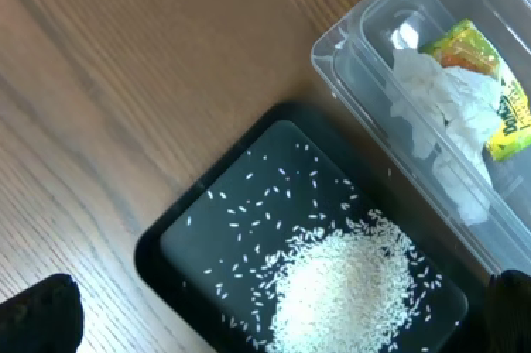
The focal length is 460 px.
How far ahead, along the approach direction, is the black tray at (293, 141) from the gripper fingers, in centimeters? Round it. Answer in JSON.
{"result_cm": 30}
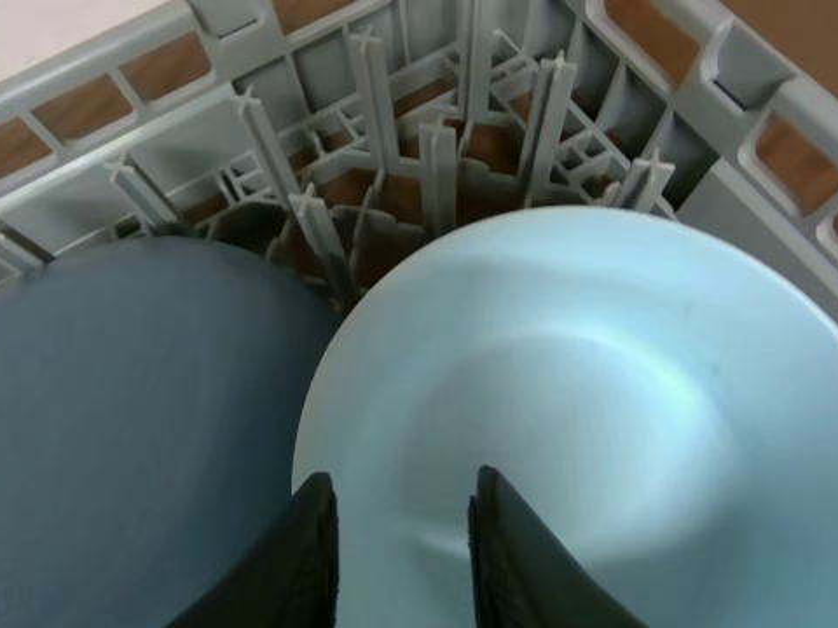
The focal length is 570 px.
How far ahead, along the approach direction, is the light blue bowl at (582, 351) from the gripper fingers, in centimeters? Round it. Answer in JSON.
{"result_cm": 5}
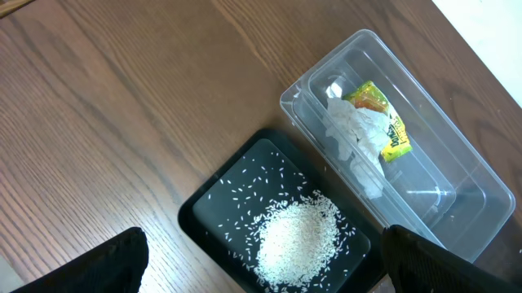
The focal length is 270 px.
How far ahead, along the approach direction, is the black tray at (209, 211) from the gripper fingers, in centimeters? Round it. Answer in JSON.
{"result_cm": 24}
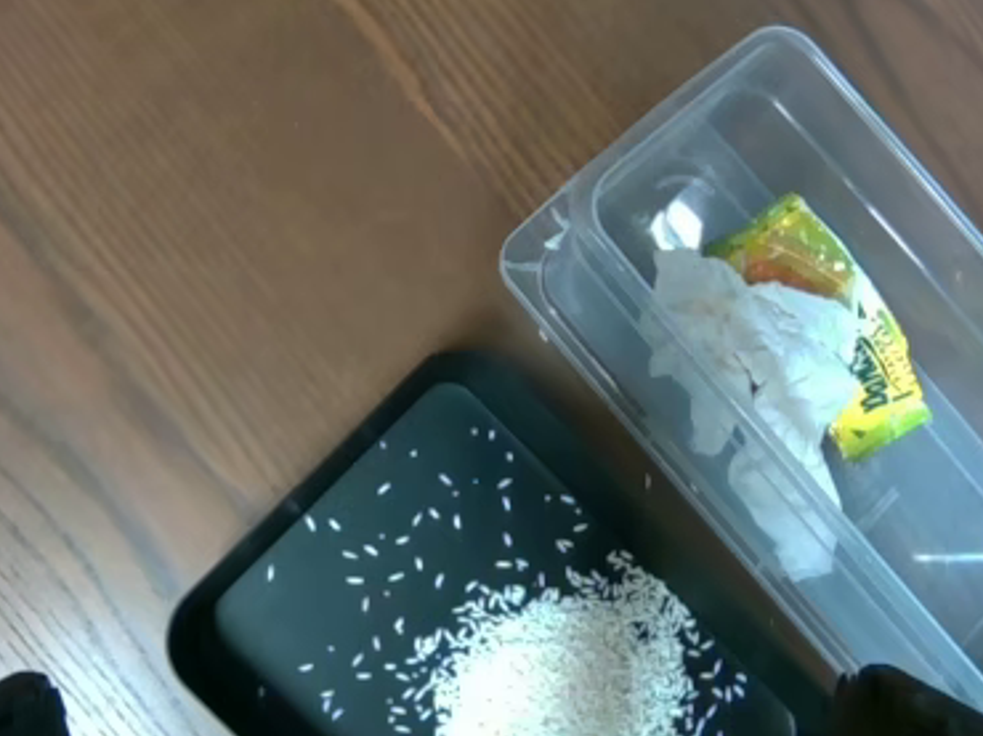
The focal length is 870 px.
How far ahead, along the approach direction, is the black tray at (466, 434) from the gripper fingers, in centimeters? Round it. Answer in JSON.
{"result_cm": 29}
